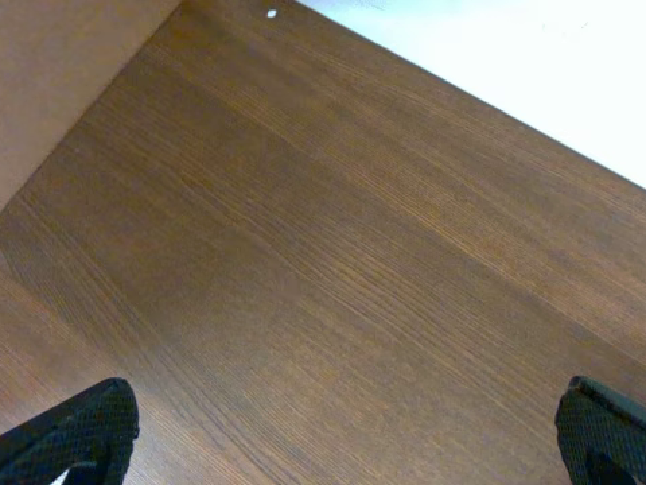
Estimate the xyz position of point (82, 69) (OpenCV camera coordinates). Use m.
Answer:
(-0.259, -0.187, 0.490)

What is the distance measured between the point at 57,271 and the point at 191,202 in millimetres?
156

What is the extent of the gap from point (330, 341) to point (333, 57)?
310mm

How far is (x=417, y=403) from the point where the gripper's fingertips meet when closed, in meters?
0.32

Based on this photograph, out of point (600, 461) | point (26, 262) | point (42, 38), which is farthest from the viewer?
point (26, 262)

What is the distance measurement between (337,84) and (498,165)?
194 millimetres

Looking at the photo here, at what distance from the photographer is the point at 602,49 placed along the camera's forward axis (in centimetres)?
31.1

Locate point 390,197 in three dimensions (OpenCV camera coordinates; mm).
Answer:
(69, -45, 438)

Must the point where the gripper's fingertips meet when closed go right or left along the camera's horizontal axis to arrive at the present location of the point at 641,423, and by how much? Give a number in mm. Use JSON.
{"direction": "right", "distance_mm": 46}

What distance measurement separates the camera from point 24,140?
0.48m

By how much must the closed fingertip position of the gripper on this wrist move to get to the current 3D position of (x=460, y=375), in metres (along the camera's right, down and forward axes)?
(0.118, 0.086, 0.290)

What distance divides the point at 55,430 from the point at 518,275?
0.40 meters

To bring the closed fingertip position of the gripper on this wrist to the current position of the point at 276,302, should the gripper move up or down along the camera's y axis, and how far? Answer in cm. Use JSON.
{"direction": "down", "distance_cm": 2.4}

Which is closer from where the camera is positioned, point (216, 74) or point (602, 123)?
point (602, 123)

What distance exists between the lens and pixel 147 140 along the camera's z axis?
496 mm

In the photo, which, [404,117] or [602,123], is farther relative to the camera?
[404,117]

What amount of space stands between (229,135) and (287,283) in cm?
17.7

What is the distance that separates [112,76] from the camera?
52.2cm

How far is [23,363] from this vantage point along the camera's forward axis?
1.483ft

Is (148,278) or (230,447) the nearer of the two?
(230,447)

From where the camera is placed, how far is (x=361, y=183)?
446mm

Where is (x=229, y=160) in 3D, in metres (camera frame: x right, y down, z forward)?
(-0.099, -0.087, 0.475)

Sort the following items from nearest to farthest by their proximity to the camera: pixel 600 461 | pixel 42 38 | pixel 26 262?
pixel 600 461
pixel 42 38
pixel 26 262

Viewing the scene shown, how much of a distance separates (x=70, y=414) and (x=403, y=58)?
480 millimetres

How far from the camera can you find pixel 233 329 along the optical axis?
0.43 metres

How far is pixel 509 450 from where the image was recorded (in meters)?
0.36

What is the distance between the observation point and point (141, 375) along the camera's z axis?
43.0 centimetres
